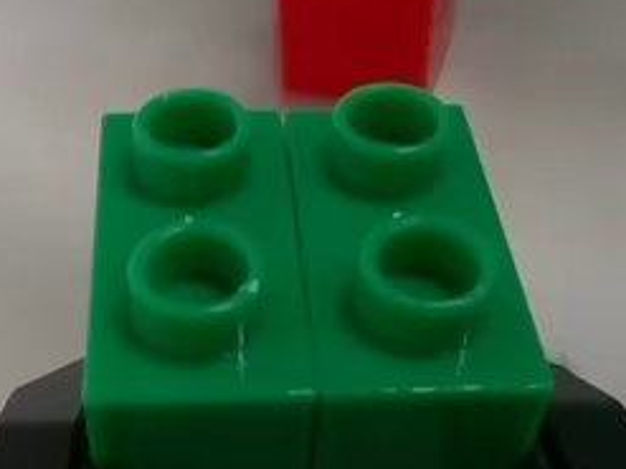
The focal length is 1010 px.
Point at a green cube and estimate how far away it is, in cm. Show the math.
Pixel: (198, 373)
Edges: (89, 319), (305, 319)
Size in the image = 305 - 89 = 216 px
Real size ≈ 1.6 cm
Depth = focal length × real size / size in the image = 1010 × 1.6 / 216 = 7.5 cm
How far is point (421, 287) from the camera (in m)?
0.08
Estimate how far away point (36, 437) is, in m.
0.08
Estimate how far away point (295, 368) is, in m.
0.07
